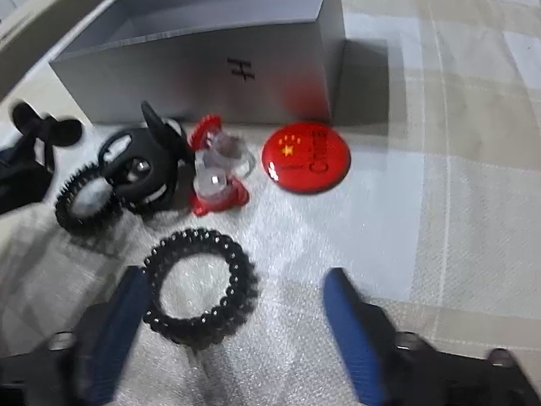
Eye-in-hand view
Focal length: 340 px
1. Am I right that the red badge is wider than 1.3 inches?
yes
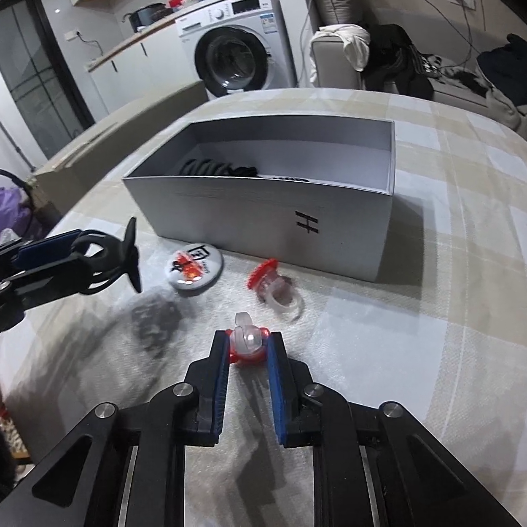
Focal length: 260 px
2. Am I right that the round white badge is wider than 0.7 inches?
yes
